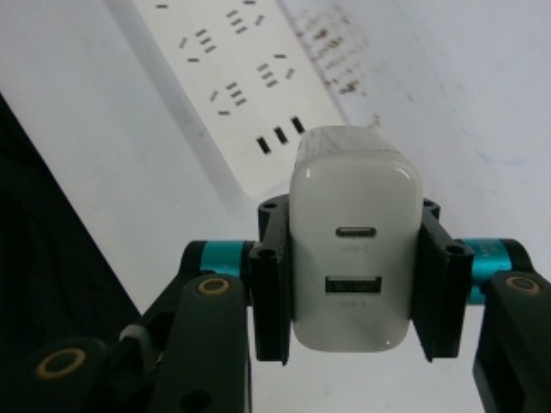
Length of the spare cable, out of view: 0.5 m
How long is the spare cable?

0.5 m

What's the camera depth reading for the surface at <467, 136>? Round it.

Depth: 28 centimetres.

What's the depth to the white USB charger seen at <355, 250>? Round it.

Roughly 9 centimetres.

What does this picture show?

A black gripper with teal parts holds a white USB charger above a pale surface, with a white power strip lying behind it.

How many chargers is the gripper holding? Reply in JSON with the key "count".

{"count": 1}

Between the surface at <479, 183> and the white USB charger seen at <355, 250>, how far is it? Round it.

Somewhere around 24 centimetres.

Please tell me the depth of the surface at <479, 183> as seen from the camera. Round it.

28 centimetres from the camera.

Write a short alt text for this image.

A robotic gripper grasping a white charging block near a power strip.

